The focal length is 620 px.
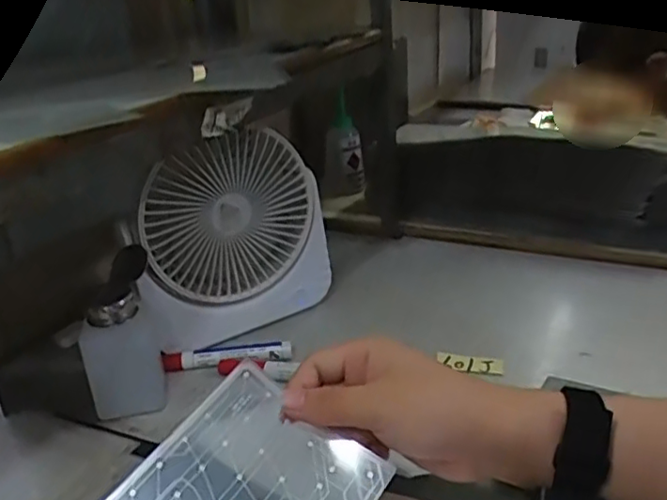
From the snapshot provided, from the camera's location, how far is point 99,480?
1.340 feet

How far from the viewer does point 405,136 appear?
3.827ft

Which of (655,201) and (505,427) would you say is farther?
(655,201)

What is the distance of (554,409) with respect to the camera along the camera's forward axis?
13.65 inches

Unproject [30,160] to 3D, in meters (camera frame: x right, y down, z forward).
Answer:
(-0.152, -0.045, 0.313)

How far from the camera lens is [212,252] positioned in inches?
23.20

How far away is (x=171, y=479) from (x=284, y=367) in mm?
203

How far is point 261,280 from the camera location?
23.86 inches

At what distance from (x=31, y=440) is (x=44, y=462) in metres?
0.034

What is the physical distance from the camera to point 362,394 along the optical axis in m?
0.359

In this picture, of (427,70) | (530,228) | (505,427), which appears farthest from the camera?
(427,70)

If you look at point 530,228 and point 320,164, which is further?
point 320,164

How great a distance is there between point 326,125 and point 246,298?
0.411m

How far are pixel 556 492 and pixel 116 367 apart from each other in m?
0.337

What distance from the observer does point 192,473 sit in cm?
34.0

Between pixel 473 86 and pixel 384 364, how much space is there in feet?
4.917

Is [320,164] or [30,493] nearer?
[30,493]

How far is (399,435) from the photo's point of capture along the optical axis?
1.149 ft

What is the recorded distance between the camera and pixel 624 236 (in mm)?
742

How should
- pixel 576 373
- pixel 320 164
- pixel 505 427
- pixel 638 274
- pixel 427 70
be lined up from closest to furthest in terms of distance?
1. pixel 505 427
2. pixel 576 373
3. pixel 638 274
4. pixel 320 164
5. pixel 427 70

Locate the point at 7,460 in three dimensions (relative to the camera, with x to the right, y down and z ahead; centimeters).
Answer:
(-22.3, 14.4, 42.8)

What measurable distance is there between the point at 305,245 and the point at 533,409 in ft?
1.059

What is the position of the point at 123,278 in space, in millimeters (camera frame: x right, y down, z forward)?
(-167, 23, 495)
